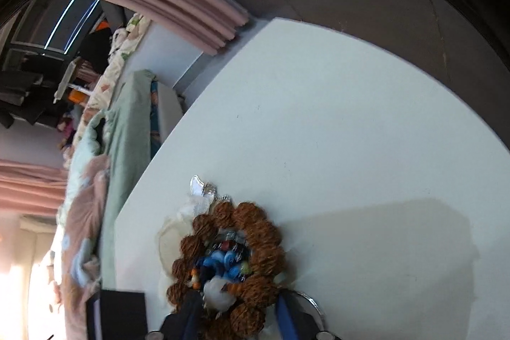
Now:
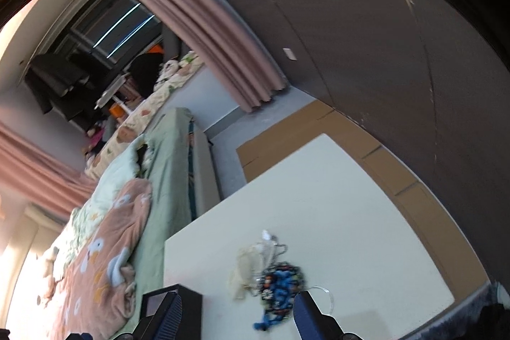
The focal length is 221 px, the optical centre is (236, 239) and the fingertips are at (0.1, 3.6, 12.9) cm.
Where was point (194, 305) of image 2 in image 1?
[132, 312]
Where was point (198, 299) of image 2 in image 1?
[139, 301]
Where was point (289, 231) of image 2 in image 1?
[235, 170]
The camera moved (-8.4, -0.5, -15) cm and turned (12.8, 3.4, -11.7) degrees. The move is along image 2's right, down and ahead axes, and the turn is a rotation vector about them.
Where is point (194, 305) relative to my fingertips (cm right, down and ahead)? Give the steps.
Same point in image 1: (132, 312)
Lens distortion: too large to triangulate
Estimated depth ≈ 34.5 cm
Right of the camera ≈ -6.7 cm
Down from the camera ≈ 10.8 cm
From the fingertips = (right, down, depth) - fingertips = (-6.7, 10.8, 34.5) - (0.1, 3.6, 12.9) = (-6.8, 7.2, 21.6) cm
Between the fingers? no
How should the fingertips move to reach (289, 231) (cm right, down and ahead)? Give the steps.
Same point in image 1: (235, 170)
Lens distortion: small
Without the rotation = (235, 170) rotated by (-12.8, -3.4, 11.7) degrees = (231, 221)
Shift in x = 231 - 289 = -58 px
Pixels from centre = 231 - 236 = -5 px
Depth = (focal length × move right - pixels from centre × move ahead) / shift = (221 × (-8.4) - (-5) × (-15)) / (-58) = (-1856.4 - 75) / (-58) = -1931.4 / (-58) = 33.3 cm
Right of the camera ≈ 8.3 cm
Down from the camera ≈ -1.2 cm
From the fingertips = (right, down, depth) - fingertips = (8.3, -1.2, 33.3) - (0.1, 3.6, 12.9) = (8.2, -4.8, 20.4) cm
Between the fingers? no
